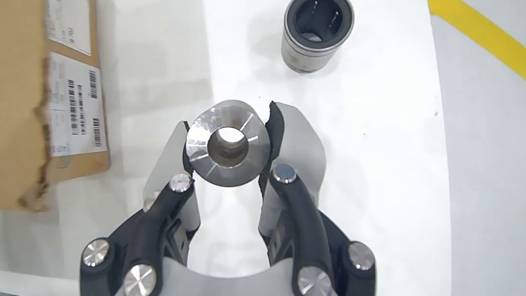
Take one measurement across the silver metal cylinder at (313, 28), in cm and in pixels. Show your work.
Real size ≈ 5.1 cm
Edge pixels: (287, 7), (338, 48)
Apparent size = √((338 − 287)² + (48 − 7)²) = 65 px
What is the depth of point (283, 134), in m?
0.09
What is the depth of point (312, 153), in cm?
8.7
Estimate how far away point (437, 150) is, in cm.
21.5
